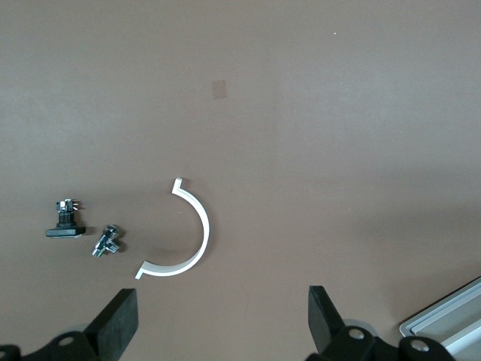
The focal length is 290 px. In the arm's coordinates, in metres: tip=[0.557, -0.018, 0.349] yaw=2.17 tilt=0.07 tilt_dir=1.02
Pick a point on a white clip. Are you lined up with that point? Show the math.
White clip: at (205, 232)
Spot straight below the gripper: (231, 187)
Error right in the picture ~ -0.048 m
Error up in the picture ~ -0.079 m
Picture right, in the arm's axes = (cos(yaw), sin(yaw)) = (cos(2.17), sin(2.17)) = (-0.564, 0.826)
Picture up, in the arm's axes = (-sin(yaw), cos(yaw)) = (-0.826, -0.564)
Move = error right * picture right + error up * picture up = -0.048 * (-0.564, 0.826) + (-0.079) * (-0.826, -0.564) = (0.092, 0.005) m
New position = tip + move = (0.557, -0.018) + (0.092, 0.005) = (0.649, -0.013) m
Length of the move = sqrt(0.092**2 + 0.005**2) = 0.092 m
Lined up (within 0.02 m)? 0.092 >= 0.02, so no
